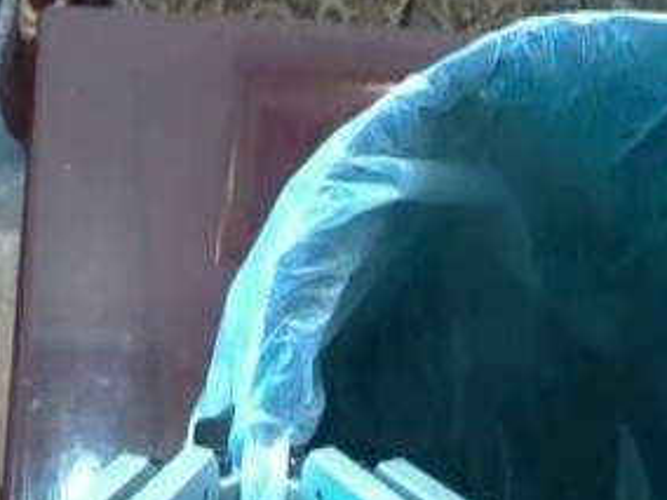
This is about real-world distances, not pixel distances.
Pixel 123,365 lies at a distance from pixel 66,36 of about 36.0 cm.
The z-distance from the camera to pixel 66,36 is 77.6 cm.
The range from the camera to pixel 57,419 is 50.2 cm.
From the viewpoint of this photo, pixel 123,365 is 53.7 cm away.
Judging by eye, pixel 426,498 is 17.5 cm from the camera.
For pixel 625,99 versus pixel 562,458, the deeper object is pixel 562,458.
The actual distance between pixel 426,498 and pixel 625,99 is close to 14.9 cm.
